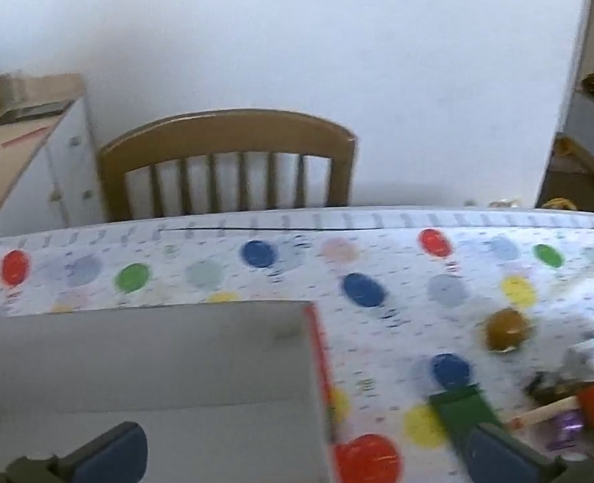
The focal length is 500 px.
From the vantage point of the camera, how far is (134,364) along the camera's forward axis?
0.348 metres

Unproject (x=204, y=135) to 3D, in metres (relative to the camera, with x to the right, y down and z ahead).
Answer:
(-0.160, -0.187, 0.845)

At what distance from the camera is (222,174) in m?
0.924

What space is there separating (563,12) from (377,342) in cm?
116.3

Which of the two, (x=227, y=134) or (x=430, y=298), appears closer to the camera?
(x=430, y=298)

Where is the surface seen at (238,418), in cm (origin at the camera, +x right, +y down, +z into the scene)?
(-4.7, 13.8, 37.2)

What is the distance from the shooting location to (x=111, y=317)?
1.063 feet

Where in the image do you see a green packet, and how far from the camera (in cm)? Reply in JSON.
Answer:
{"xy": [464, 412], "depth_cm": 37.3}

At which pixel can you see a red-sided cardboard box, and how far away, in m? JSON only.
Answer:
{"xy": [121, 365], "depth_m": 0.346}

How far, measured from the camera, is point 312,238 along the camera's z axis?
58.0 cm

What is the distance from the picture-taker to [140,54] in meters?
1.065

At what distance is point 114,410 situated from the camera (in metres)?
0.372

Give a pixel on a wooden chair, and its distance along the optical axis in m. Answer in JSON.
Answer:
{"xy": [228, 134], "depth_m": 0.852}

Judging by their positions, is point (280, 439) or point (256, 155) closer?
point (280, 439)

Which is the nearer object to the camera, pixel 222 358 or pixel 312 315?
pixel 312 315

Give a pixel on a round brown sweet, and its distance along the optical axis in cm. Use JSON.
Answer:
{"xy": [507, 328], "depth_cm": 43.3}

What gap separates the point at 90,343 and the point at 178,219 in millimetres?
292

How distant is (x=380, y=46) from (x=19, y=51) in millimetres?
862

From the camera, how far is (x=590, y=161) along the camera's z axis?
8.509 ft

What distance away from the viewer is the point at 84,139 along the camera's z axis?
1.069m

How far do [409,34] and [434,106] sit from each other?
0.689ft
